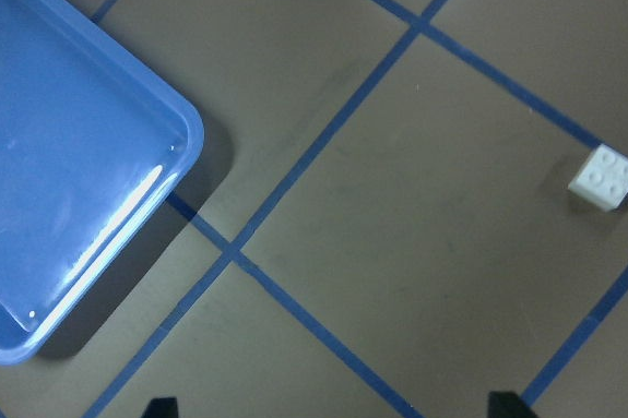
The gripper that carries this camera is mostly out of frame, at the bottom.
Measured from the camera, the white block near [607, 175] is 0.35m away.
Depth aside, aligning with the white block near [607, 175] needs a move of 0.21m right and 0.07m up.
